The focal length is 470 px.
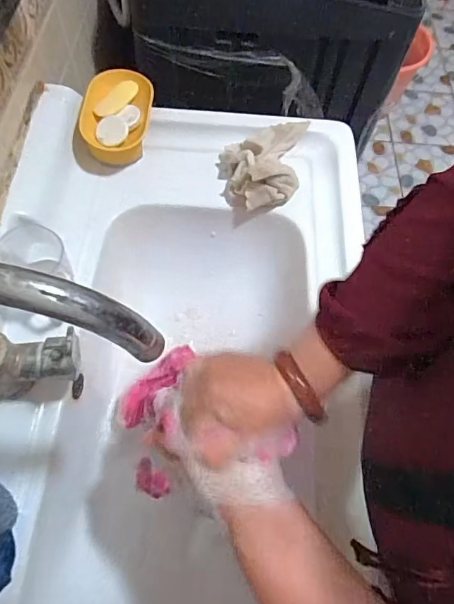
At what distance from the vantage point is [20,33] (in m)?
0.575

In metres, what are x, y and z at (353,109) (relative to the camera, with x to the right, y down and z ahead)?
(0.263, -0.404, 0.902)

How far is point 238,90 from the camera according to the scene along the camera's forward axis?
87.3 centimetres

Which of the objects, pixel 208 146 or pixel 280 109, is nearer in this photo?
pixel 208 146

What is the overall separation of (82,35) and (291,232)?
0.564m

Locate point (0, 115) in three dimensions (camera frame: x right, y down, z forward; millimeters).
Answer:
(-285, -237, 558)

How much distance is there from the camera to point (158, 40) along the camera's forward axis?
30.91 inches

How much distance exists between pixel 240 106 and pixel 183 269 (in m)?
0.417

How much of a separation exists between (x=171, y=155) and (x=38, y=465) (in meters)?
0.432

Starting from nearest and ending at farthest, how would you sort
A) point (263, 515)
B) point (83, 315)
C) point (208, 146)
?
point (83, 315) < point (263, 515) < point (208, 146)

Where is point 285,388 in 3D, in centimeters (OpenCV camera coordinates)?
(5.0, 6.8, 41.6)

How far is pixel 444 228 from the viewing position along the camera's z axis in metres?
0.327

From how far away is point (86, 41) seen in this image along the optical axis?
82.7cm

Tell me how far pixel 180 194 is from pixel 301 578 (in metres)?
0.483

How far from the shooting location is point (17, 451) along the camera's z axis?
0.533m

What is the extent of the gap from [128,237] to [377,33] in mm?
573

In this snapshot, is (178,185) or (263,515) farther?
(178,185)

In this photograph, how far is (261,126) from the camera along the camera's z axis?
26.51 inches

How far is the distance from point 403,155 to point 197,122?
131.2 cm

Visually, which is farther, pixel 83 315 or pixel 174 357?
pixel 174 357

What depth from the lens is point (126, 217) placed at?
66.2cm

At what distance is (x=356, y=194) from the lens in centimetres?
70.1

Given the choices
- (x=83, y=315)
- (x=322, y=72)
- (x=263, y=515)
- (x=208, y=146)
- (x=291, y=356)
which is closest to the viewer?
(x=83, y=315)
